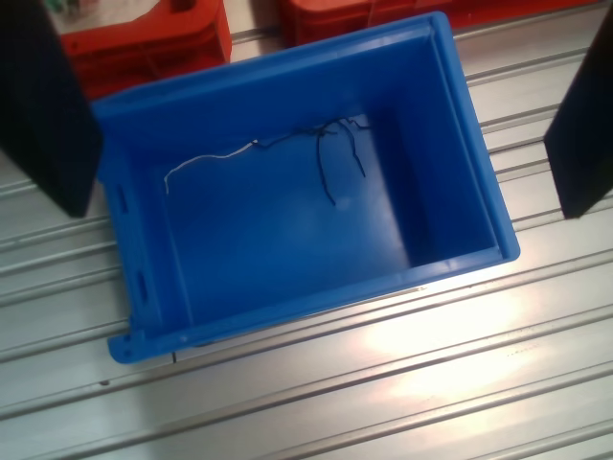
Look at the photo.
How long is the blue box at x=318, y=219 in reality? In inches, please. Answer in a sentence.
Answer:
The overall length of the blue box at x=318, y=219 works out to 9.2 in.
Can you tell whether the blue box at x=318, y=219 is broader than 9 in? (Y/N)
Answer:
N
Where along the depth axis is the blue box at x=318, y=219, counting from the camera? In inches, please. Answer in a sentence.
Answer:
The distance from the camera to the blue box at x=318, y=219 is 17.5 in.
